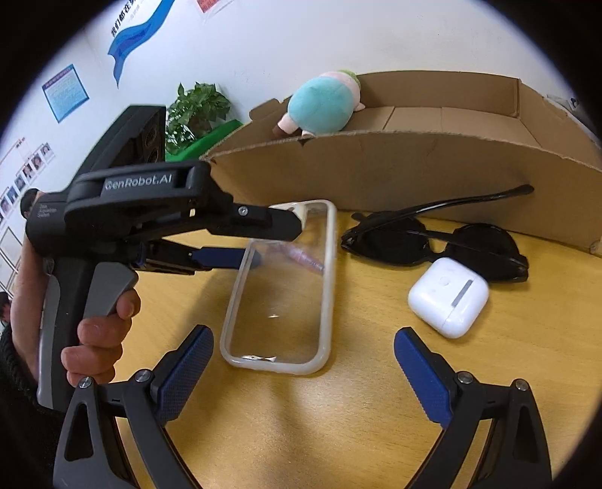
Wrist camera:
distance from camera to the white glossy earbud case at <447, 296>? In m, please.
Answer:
around 0.110 m
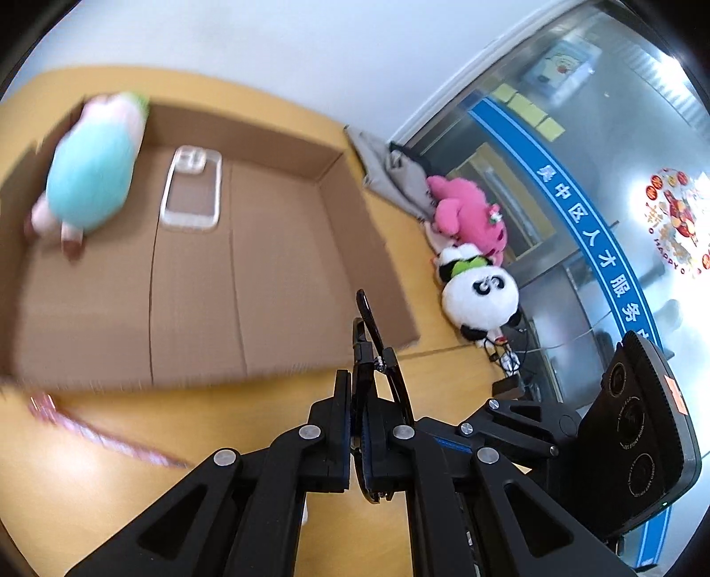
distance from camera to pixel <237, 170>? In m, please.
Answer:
around 0.367 m
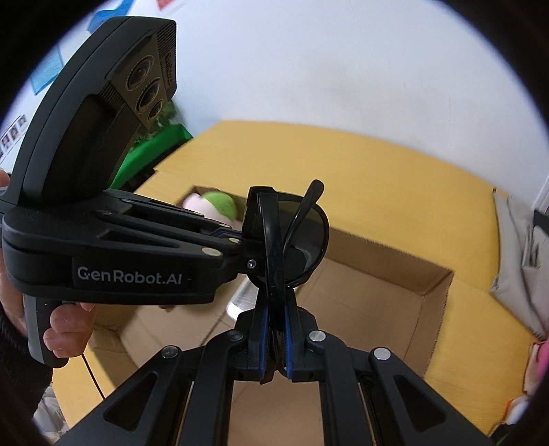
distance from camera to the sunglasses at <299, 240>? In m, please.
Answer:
around 0.126 m
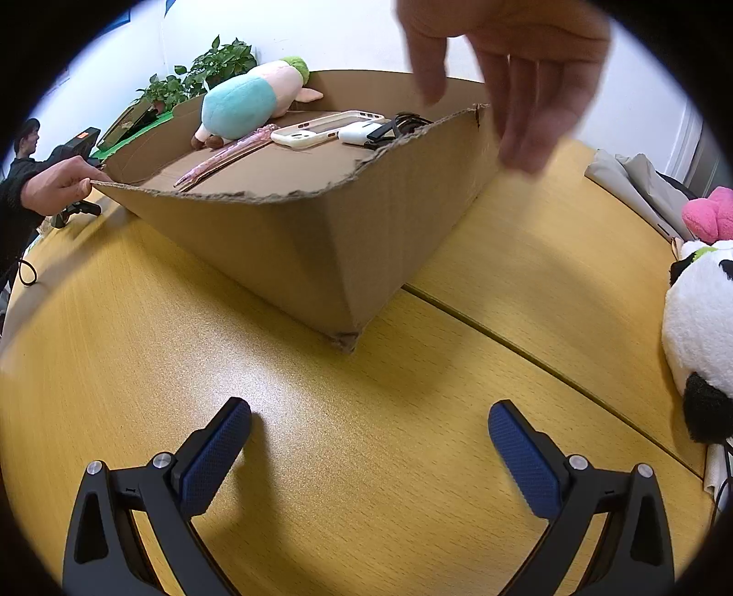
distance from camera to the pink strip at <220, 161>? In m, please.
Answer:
around 0.235 m
